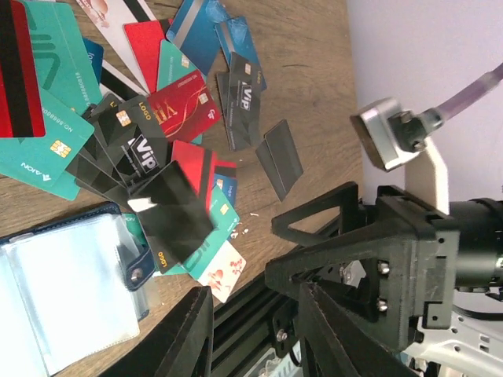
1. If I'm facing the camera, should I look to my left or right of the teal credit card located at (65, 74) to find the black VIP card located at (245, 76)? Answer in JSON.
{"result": "left"}
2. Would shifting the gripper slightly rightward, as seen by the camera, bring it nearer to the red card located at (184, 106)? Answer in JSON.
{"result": "no"}
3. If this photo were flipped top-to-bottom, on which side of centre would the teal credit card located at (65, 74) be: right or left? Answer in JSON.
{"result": "left"}
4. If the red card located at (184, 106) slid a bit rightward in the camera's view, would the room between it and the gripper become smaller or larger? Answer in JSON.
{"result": "smaller"}
